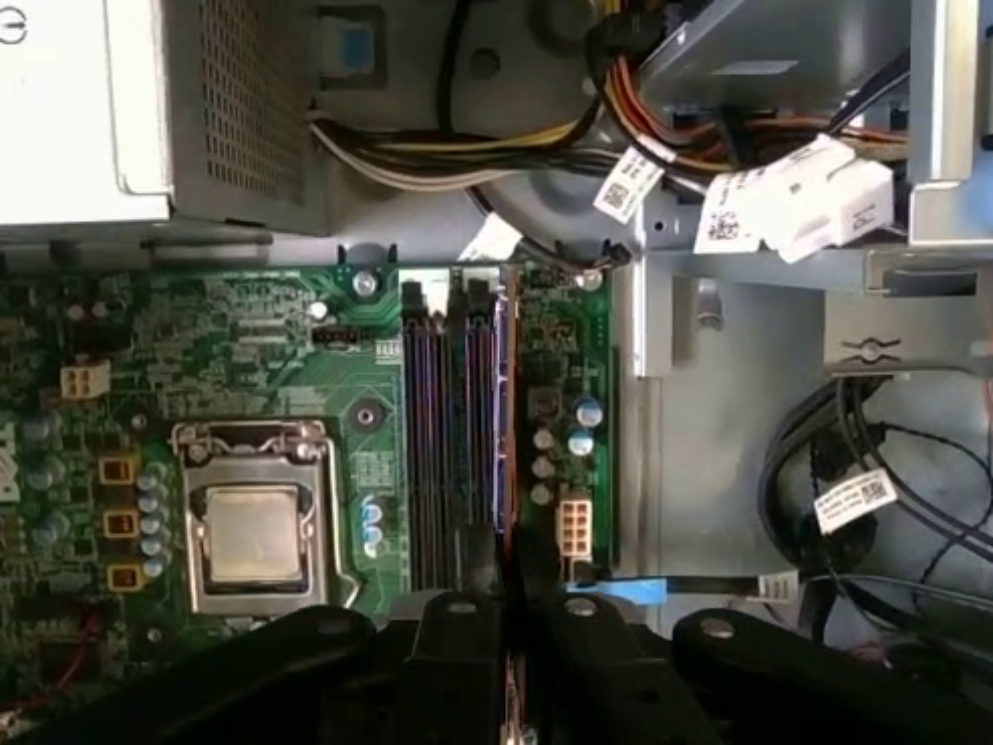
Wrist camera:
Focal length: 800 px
- Suppose the processor socket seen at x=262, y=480 gets flicked horizontally so it crosses the whole picture before leaving. Does it go left or right?
a: left
b: right
- b: right
- Which half of the frame is the better place to drop a tool that must not touch the processor socket, left or right?
a: left
b: right
- b: right
- If the camera had to face the square silver processor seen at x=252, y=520 squarely, which way would it rotate, right or left?
a: right
b: left
- b: left
- After turning this image 90 degrees to the left, is the square silver processor in the top or bottom half?
a: bottom
b: top
- a: bottom
